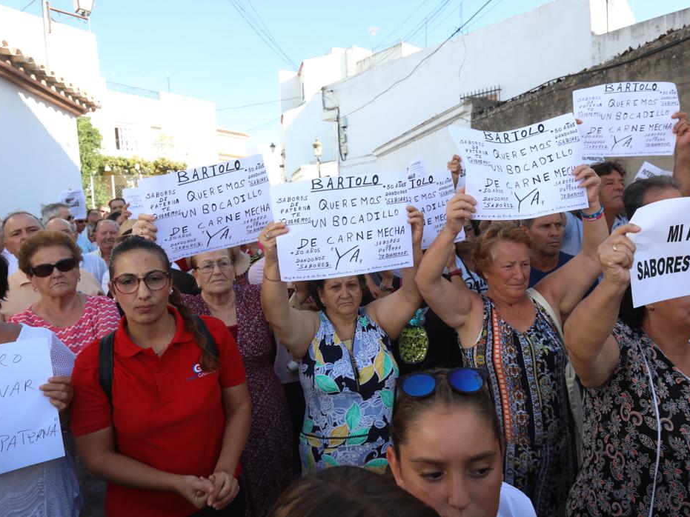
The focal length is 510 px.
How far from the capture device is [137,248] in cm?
246

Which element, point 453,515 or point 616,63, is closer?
point 453,515

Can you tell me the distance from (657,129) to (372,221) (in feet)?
7.52

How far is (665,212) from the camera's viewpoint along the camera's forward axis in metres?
2.00

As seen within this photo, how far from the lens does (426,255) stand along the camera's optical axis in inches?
104

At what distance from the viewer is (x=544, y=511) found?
2595 millimetres

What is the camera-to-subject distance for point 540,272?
137 inches

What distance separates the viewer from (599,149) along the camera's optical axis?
356 cm

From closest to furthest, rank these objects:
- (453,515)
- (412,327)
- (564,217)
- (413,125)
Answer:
1. (453,515)
2. (412,327)
3. (564,217)
4. (413,125)

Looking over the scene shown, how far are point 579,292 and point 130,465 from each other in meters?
2.38

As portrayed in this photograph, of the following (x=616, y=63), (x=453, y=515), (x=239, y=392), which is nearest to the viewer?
(x=453, y=515)

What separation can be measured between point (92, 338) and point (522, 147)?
9.15 feet

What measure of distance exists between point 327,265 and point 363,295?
0.79 m

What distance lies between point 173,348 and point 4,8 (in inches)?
601

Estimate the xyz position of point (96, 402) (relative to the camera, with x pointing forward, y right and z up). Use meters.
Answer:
(2.23, -1.07, -0.62)

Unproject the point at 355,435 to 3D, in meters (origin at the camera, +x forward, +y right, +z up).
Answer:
(2.64, 0.06, -0.92)

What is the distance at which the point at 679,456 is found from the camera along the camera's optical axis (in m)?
1.91

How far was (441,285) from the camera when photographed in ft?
8.56

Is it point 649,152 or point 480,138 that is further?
point 649,152

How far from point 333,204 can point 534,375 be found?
4.72ft

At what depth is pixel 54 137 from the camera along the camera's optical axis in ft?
39.5

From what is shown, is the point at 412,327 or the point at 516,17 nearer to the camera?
the point at 412,327

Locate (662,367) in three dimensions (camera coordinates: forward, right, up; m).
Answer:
(2.04, 1.30, -0.44)
